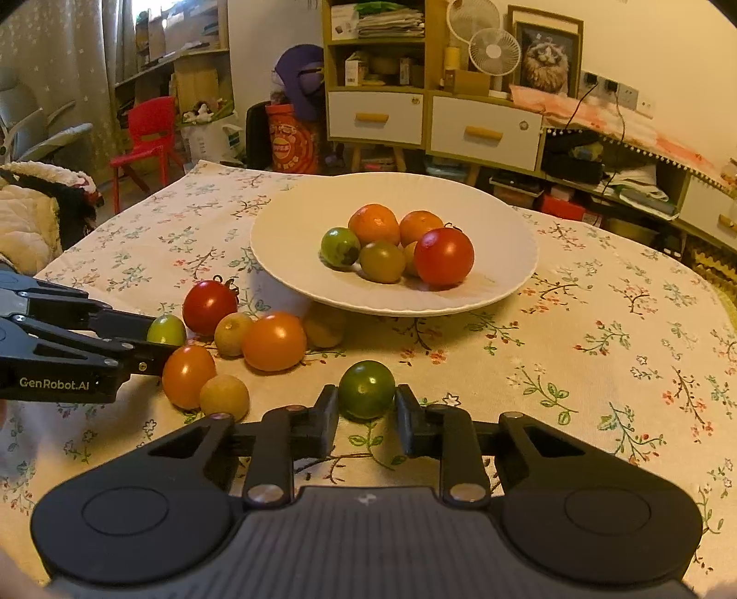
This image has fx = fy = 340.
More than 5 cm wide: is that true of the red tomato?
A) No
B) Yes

A

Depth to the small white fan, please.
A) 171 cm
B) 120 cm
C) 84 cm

C

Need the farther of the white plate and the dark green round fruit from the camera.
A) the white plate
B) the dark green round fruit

A

